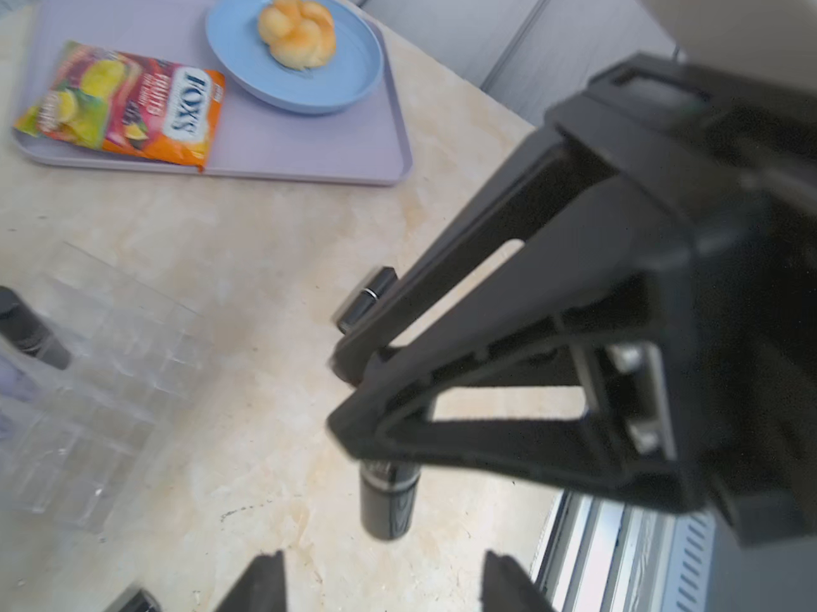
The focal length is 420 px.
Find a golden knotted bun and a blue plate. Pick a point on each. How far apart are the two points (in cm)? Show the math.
Golden knotted bun: at (295, 23), depth ≈ 46.3 cm
Blue plate: at (316, 91), depth ≈ 46.6 cm
Difference in the image plane ≈ 7.2 cm
Depth difference = 46.6 - 46.3 = 0.3 cm
Total distance = √(difference in the image plane² + depth difference²) = √(7.2² + 0.3²) = 7.2 cm
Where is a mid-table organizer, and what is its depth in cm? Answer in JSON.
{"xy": [37, 439], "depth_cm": 28.3}
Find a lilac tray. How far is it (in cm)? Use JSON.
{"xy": [143, 17], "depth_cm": 45.9}
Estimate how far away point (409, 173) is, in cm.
47.4
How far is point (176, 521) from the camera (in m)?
0.286
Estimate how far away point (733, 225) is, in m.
0.053
